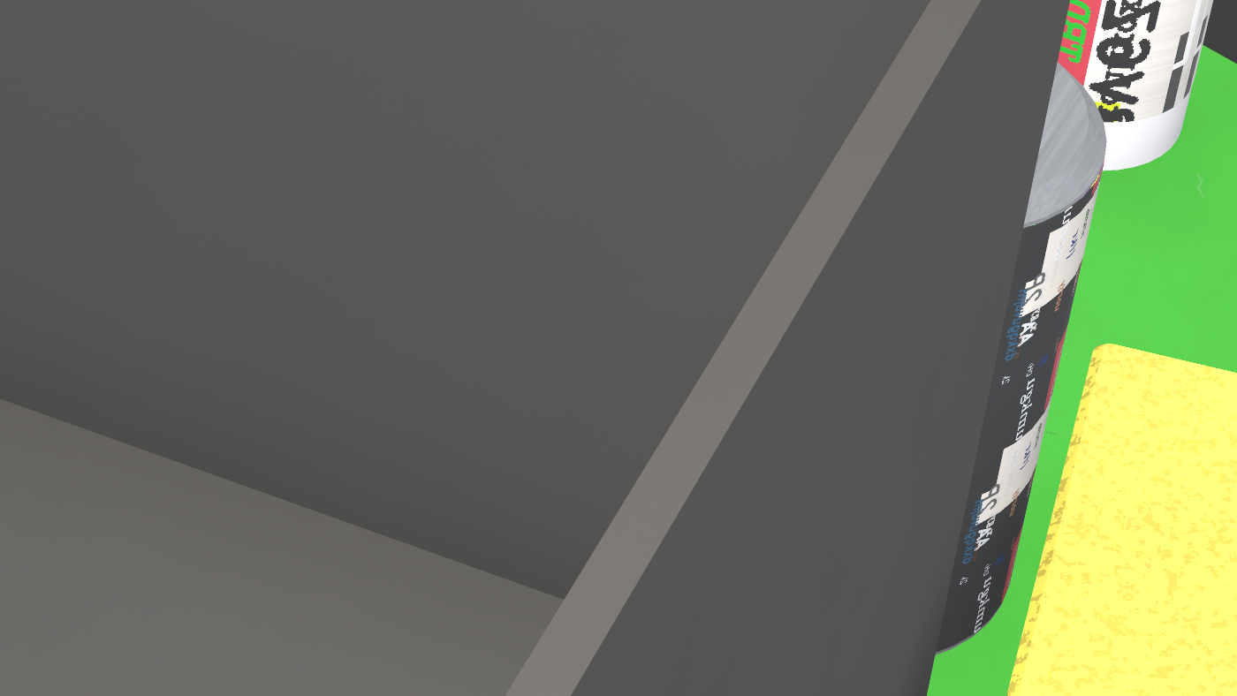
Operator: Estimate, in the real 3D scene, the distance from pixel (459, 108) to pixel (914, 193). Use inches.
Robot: 6
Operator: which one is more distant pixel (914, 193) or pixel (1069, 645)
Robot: pixel (1069, 645)
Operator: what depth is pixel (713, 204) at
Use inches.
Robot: 23
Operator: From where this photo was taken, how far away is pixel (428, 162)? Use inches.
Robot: 23
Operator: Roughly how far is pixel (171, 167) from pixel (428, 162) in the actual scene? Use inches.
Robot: 2
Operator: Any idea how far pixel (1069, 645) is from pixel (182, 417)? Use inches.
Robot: 8
